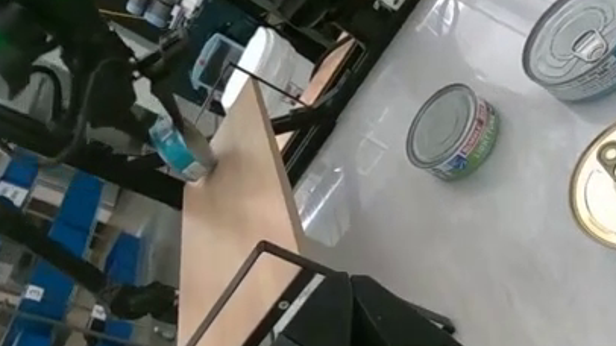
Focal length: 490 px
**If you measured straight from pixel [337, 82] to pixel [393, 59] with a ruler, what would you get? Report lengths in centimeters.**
About 12.2 cm, straight-line.

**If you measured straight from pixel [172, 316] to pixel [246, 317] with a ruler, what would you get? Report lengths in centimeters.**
About 59.0 cm, straight-line.

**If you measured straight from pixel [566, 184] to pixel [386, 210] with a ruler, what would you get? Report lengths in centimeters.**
About 21.0 cm, straight-line.

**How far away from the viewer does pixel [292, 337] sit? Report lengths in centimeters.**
The camera is 7.1 cm from pixel [292, 337].

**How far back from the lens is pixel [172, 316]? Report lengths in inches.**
Approximately 35.2 in.

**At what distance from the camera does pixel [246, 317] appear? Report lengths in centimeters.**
It's 36.4 cm away.

